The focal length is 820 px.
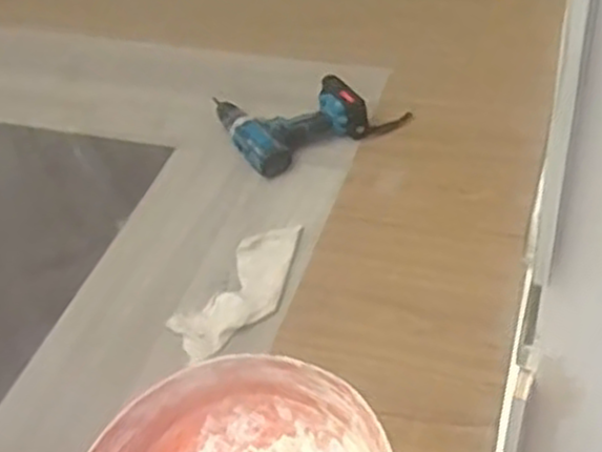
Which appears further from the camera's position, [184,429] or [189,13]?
[189,13]

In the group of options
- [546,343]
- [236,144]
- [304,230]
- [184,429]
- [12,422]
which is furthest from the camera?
[236,144]

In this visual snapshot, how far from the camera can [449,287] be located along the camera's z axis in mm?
1099

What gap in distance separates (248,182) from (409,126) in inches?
11.29

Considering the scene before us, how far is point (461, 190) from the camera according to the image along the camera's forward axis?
1.24 meters

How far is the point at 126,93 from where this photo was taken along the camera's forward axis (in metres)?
1.49

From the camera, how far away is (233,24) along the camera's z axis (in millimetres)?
1784

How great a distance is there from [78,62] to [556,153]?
1567mm

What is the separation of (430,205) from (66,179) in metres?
0.58

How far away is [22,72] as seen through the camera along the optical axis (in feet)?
5.88

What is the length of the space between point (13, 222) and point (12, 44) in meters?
0.71

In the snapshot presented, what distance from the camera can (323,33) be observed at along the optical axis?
1.72m

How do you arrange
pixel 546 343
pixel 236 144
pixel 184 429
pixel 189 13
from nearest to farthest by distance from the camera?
pixel 546 343 < pixel 184 429 < pixel 236 144 < pixel 189 13

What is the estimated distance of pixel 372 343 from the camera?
103.4 centimetres

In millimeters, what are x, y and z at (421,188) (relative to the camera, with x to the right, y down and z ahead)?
(186, -57, 1251)

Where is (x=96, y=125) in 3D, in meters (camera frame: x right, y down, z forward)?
(-0.357, -0.175, 1.447)

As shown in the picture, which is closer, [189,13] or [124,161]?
[124,161]

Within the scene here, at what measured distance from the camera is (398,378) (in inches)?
39.10

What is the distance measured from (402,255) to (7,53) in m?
1.12

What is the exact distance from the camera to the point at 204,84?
1.45 m

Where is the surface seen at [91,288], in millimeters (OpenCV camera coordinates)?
(-292, 87, 1158)

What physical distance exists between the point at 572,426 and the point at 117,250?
79.5cm
